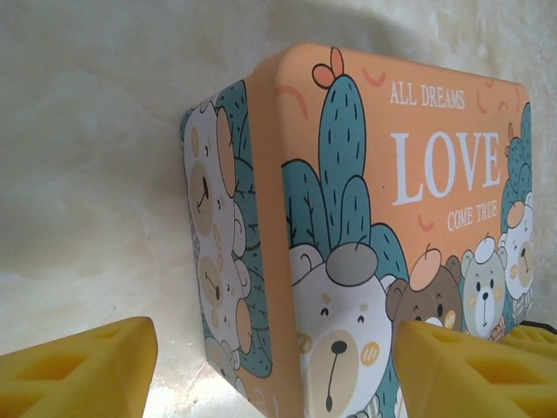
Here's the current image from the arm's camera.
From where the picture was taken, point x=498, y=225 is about 16.5 cm away.
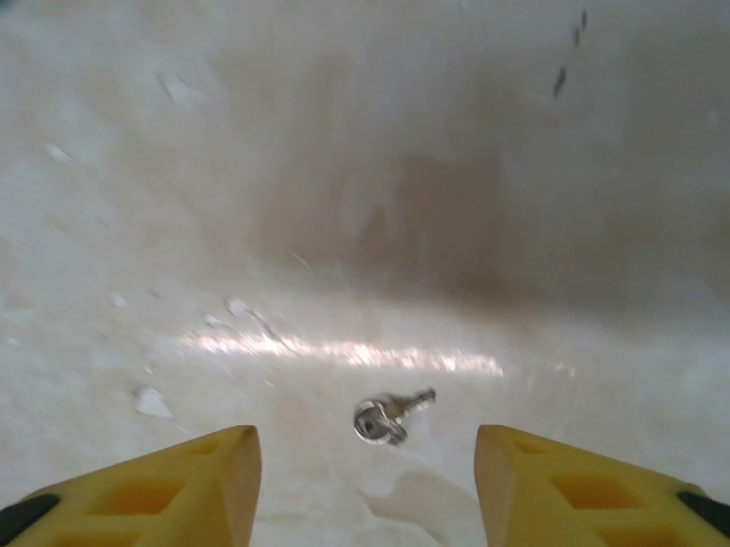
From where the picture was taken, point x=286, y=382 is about 15.8 cm away.
